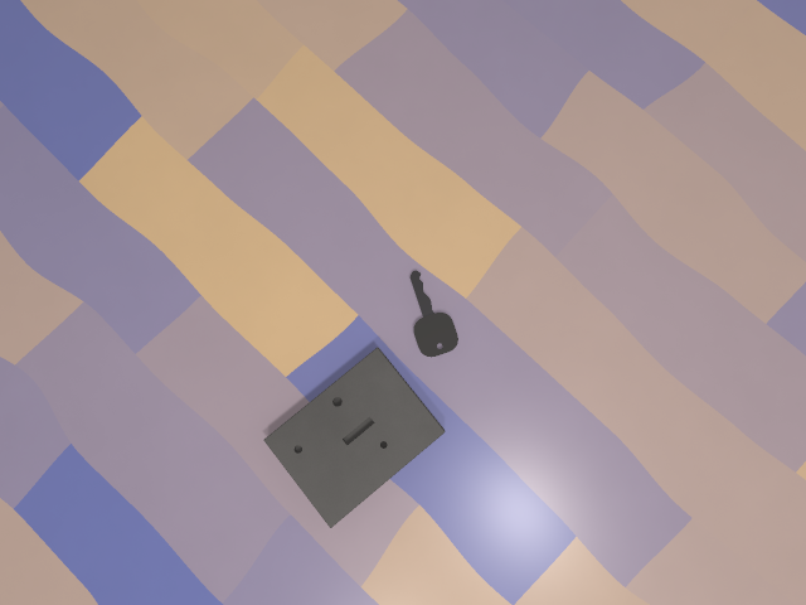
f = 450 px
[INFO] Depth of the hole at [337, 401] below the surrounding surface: 0.5cm
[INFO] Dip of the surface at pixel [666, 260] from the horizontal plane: 0 deg
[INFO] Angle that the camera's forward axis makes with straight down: 6 deg
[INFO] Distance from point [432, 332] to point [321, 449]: 10.0cm
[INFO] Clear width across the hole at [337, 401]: 0.6cm
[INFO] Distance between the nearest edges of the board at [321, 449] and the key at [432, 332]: 1.9cm
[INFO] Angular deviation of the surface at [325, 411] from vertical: 90 deg
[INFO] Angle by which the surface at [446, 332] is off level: 0 deg
